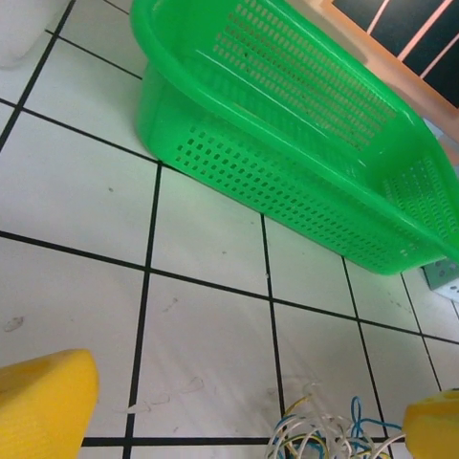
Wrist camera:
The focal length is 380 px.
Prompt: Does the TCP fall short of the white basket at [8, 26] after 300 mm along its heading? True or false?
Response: False

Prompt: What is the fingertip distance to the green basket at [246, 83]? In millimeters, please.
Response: 418 mm

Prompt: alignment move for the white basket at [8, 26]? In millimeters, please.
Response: Left by 163 mm, then up by 83 mm

